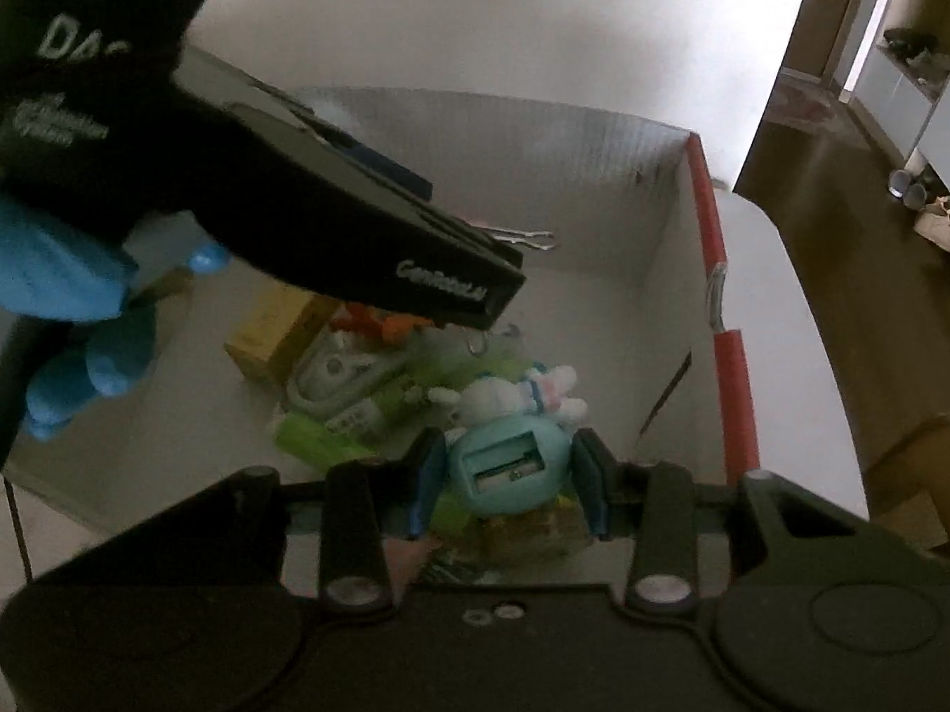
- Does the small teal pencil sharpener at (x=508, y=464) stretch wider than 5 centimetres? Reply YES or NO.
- NO
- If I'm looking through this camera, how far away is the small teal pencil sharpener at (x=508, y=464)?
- 13.2 centimetres from the camera.
